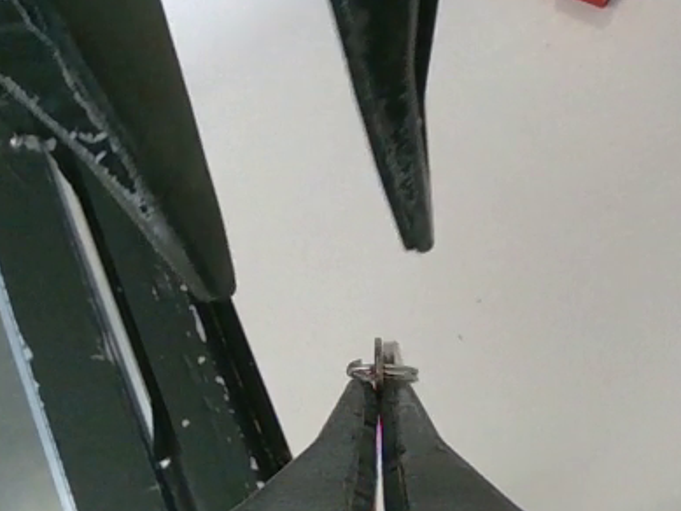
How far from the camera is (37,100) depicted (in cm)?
11.2

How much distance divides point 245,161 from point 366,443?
1.265ft

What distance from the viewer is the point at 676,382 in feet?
1.223

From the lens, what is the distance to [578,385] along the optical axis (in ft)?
1.272

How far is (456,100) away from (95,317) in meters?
0.260

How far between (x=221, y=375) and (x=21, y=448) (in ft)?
0.476

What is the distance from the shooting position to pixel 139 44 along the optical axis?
0.432 feet

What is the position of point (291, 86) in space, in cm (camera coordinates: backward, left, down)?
(-47.8, 3.0, -10.4)

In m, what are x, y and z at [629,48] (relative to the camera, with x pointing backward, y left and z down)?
(-0.415, -0.160, -0.115)

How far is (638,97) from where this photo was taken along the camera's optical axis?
408 millimetres

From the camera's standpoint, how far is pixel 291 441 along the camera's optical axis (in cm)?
43.3

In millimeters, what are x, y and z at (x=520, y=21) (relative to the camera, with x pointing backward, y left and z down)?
(-438, -104, -134)

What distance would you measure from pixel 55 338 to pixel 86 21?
415 millimetres

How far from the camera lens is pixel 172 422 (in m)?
0.455

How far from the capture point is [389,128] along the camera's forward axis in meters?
0.118

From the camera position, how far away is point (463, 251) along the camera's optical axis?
422mm

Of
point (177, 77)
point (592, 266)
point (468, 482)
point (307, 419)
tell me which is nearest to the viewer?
point (468, 482)

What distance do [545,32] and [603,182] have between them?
9.5 centimetres

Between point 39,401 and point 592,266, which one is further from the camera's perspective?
point 39,401

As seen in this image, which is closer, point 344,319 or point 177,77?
point 177,77

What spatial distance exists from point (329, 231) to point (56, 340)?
0.630 feet

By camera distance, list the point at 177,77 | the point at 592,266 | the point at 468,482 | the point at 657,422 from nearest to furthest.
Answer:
the point at 468,482
the point at 177,77
the point at 657,422
the point at 592,266

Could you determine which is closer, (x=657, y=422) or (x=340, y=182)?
(x=657, y=422)
